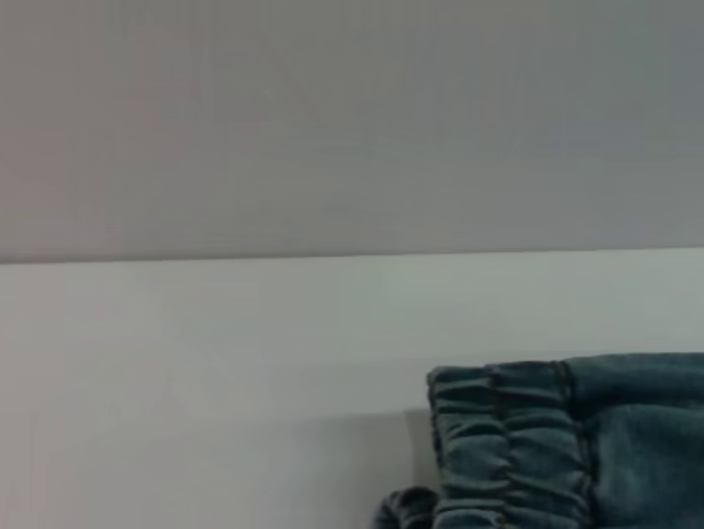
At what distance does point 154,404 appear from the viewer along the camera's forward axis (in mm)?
304

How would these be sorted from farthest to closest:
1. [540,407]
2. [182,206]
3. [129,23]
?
[182,206] > [129,23] > [540,407]

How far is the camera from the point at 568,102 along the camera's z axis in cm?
33.9

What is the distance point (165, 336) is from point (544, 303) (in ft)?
0.473

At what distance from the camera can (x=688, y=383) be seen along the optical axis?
259 millimetres

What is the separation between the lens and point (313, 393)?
31.3cm

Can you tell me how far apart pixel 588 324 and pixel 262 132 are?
0.141 m

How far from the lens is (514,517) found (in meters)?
0.226

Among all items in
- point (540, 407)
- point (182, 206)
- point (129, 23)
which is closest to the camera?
point (540, 407)

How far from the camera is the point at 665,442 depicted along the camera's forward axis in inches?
9.54

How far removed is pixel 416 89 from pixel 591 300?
108 mm

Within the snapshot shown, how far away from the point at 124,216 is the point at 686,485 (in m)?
0.220

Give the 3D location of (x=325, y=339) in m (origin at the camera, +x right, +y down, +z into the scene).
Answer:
(-0.010, 0.027, 0.332)

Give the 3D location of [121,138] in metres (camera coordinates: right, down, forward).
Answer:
(-0.081, -0.044, 0.326)

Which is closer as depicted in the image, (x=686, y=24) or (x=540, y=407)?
(x=540, y=407)

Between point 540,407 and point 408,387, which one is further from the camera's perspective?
point 408,387

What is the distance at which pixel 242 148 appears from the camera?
33.6 cm

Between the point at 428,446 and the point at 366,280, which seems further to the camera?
the point at 366,280

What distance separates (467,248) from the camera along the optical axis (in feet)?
1.268

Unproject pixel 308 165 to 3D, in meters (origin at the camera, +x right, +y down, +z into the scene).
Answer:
(-0.016, -0.037, 0.345)

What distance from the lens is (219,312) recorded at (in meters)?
0.338

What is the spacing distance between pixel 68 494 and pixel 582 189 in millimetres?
224
